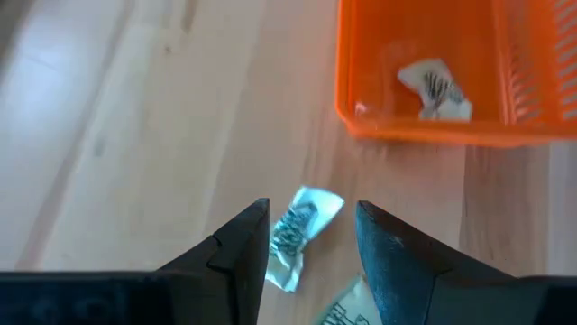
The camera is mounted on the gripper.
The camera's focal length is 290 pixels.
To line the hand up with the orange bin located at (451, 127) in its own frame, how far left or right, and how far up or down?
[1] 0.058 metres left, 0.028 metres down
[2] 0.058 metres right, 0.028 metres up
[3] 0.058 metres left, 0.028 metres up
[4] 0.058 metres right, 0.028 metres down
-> [2] 0.058 metres right, 0.028 metres up
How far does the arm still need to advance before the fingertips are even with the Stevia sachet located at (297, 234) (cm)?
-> 2.9 centimetres
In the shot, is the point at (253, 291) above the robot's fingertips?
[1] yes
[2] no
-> [2] no
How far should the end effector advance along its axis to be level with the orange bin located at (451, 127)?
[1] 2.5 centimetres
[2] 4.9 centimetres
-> [1] 2.5 centimetres
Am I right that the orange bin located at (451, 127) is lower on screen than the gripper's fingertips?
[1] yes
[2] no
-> [2] no
